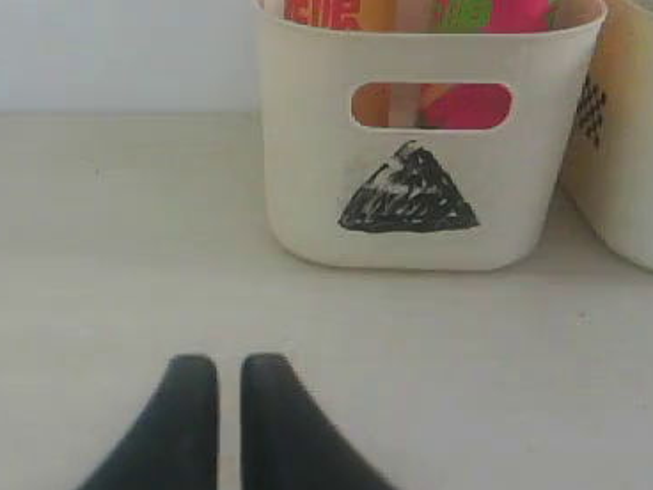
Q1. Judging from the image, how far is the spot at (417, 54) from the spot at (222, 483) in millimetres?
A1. 341 mm

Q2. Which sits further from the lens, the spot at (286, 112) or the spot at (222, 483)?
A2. The spot at (286, 112)

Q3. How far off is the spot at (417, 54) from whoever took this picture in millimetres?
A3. 416 mm

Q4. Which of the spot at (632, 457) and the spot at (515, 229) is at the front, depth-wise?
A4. The spot at (632, 457)

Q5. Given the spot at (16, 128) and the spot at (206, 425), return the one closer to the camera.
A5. The spot at (206, 425)

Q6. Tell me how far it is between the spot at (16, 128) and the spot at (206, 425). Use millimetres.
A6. 605 mm

